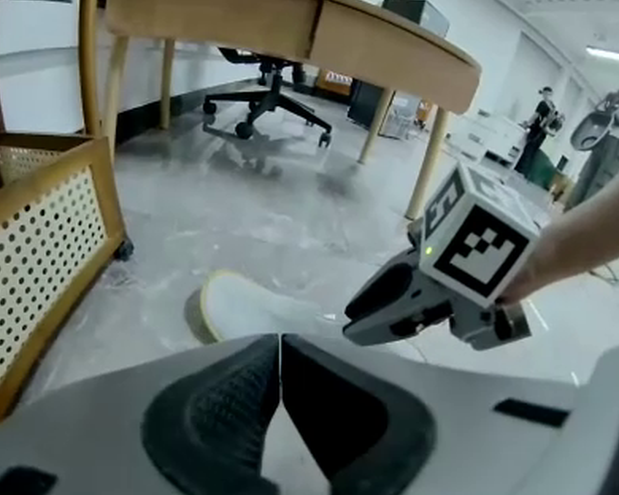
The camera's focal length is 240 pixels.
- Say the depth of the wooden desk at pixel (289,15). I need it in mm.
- approximately 297 mm
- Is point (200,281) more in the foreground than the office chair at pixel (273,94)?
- yes
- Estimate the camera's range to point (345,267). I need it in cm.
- approximately 45.2 cm
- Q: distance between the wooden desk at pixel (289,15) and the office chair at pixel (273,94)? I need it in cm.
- approximately 72.9 cm
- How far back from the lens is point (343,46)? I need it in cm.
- approximately 34.6 cm
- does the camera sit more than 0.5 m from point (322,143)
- yes
